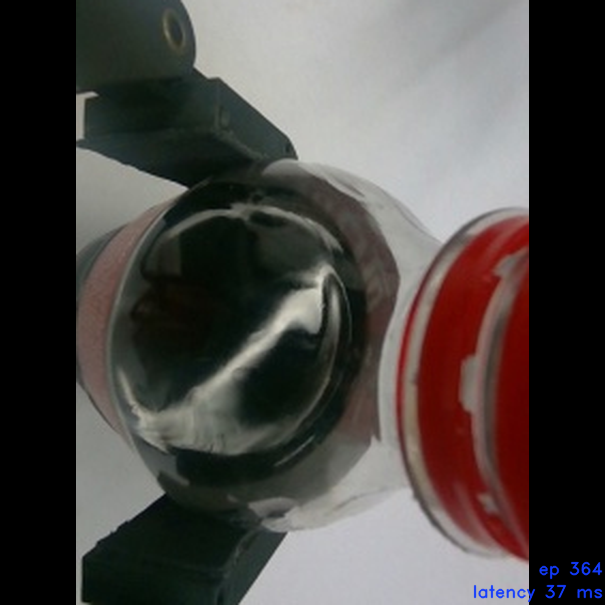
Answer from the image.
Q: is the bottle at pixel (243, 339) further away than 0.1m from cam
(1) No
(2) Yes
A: (1) No
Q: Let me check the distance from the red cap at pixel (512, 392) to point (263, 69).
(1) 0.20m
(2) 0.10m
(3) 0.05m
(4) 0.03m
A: (1) 0.20m
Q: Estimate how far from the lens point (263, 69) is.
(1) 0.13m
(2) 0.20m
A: (2) 0.20m
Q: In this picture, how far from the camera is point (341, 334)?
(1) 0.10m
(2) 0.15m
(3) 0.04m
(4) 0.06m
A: (4) 0.06m
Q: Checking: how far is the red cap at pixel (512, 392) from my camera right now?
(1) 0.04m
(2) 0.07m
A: (1) 0.04m
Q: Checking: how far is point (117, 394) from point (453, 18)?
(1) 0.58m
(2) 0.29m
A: (2) 0.29m
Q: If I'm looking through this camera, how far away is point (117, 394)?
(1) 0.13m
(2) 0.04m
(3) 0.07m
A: (3) 0.07m
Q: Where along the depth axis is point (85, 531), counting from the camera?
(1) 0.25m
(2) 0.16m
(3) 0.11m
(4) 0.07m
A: (2) 0.16m
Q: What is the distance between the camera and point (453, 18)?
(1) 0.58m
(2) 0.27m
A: (2) 0.27m
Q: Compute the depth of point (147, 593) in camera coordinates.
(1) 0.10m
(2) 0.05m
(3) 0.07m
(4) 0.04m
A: (3) 0.07m
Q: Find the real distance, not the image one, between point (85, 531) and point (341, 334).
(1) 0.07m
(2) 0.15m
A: (2) 0.15m
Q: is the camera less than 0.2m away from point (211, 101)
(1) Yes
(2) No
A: (1) Yes
